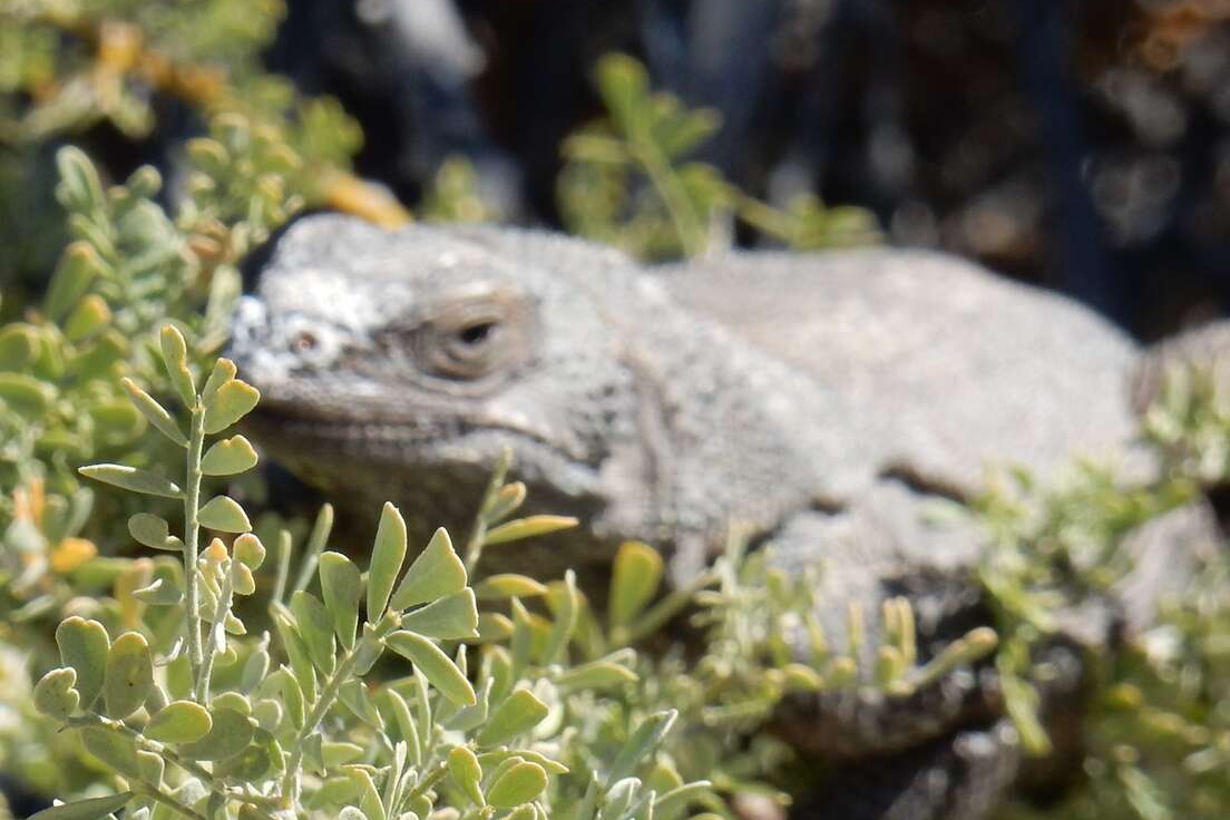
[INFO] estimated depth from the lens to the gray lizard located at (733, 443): 0.507m
